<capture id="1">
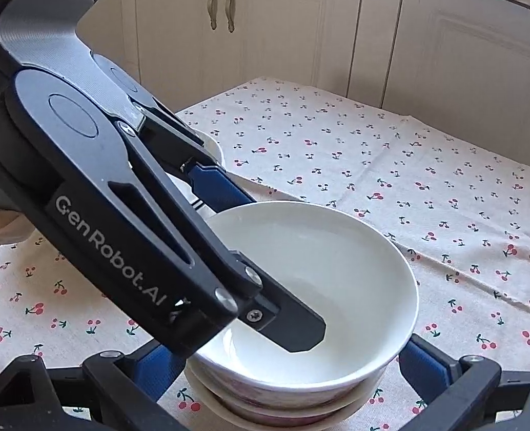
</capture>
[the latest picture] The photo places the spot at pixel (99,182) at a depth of 7.4 centimeters.
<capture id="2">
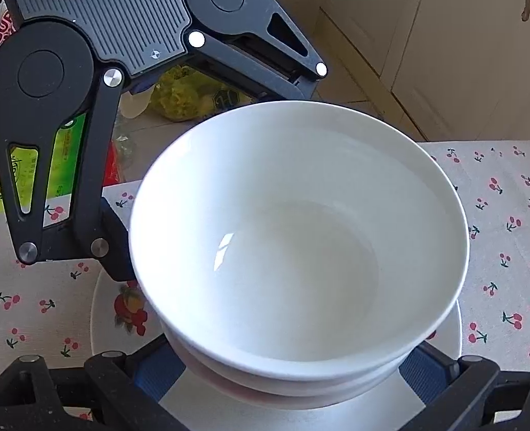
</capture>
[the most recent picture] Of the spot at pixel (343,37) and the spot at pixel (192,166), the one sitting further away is the spot at pixel (343,37).
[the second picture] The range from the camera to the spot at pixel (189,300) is 12.6 centimeters.
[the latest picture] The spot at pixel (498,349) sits 20.1 centimeters from the camera.
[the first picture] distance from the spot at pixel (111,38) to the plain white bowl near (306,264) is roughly 133.6 centimeters
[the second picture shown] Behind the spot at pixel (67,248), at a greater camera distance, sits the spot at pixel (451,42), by 66.1 centimeters.
